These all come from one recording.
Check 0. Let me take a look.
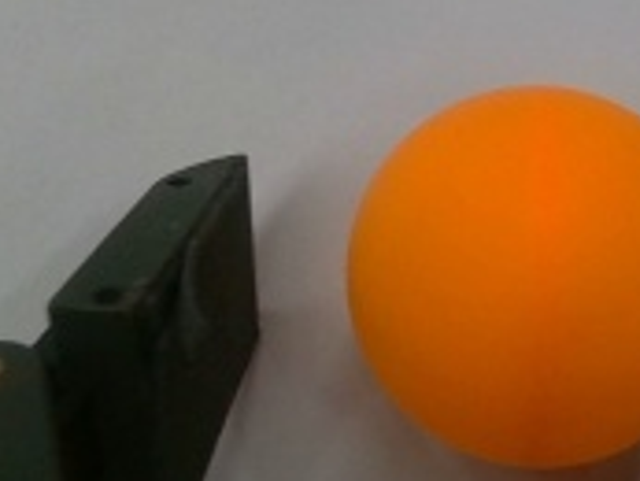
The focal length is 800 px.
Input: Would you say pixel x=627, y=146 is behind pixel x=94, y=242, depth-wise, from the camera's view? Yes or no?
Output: no
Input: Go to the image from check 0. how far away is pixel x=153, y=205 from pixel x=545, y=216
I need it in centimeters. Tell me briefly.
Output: Somewhere around 3.8 cm.
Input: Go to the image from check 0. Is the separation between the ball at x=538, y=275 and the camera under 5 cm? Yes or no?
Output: no
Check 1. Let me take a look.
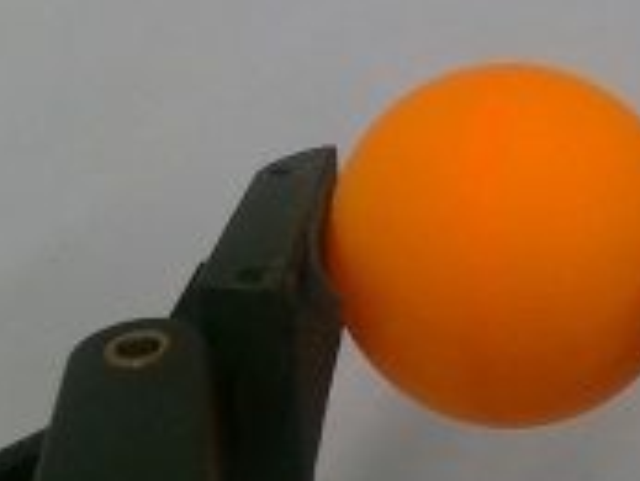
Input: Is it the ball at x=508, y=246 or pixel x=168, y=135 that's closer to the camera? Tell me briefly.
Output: Looks like the ball at x=508, y=246.
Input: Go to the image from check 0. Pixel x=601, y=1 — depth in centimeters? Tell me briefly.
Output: I'd say 11.9 cm.
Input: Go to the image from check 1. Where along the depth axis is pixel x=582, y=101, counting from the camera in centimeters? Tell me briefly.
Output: Maybe 8.9 cm.
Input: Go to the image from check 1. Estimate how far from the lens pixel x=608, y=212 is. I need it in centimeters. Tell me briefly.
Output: Around 8.2 cm.
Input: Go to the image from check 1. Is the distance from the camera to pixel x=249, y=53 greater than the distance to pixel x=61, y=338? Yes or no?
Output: yes
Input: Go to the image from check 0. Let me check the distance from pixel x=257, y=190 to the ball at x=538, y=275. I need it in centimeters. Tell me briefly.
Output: Best guess: 5.1 cm.
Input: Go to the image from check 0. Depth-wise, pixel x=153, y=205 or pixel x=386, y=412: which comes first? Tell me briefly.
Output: That's pixel x=153, y=205.
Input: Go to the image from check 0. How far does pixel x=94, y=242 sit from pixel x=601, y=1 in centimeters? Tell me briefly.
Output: Somewhere around 8.3 cm.
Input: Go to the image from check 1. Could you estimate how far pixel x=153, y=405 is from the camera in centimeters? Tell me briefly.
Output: I'd estimate 6.7 cm.
